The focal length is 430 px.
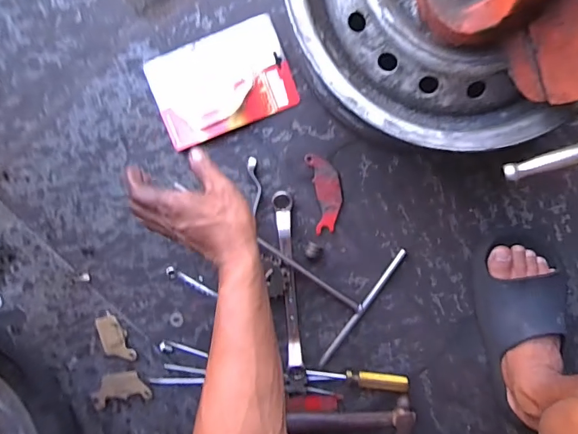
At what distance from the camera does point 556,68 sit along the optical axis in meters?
0.332

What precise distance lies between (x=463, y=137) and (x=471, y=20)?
110mm

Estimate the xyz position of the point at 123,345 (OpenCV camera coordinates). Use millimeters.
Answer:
(-224, 175, 600)

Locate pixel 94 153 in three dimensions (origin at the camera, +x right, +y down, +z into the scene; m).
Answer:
(-0.250, -0.082, 0.570)

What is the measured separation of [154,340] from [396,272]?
0.345 metres

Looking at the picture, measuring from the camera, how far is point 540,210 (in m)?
0.557

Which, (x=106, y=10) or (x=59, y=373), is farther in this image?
(x=59, y=373)

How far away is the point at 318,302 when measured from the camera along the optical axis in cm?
59.1

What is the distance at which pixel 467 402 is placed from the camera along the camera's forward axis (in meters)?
0.598

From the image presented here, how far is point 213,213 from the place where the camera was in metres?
0.426

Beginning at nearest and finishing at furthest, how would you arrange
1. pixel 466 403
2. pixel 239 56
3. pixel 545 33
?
1. pixel 545 33
2. pixel 239 56
3. pixel 466 403

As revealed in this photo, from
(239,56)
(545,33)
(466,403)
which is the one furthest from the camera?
(466,403)

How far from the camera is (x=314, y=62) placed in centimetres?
40.7

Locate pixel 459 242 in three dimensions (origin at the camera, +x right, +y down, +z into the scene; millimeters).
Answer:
(232, 34, 568)

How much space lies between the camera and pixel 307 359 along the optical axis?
58.7 centimetres

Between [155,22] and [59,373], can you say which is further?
[59,373]

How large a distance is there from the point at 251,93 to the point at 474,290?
0.394 m

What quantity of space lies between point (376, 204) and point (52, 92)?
43.9 cm

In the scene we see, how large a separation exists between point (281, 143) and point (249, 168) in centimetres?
5.4

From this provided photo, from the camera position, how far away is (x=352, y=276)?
579 millimetres

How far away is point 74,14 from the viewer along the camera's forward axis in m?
0.553

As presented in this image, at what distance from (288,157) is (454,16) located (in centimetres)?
26.6

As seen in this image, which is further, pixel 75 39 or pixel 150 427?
pixel 150 427
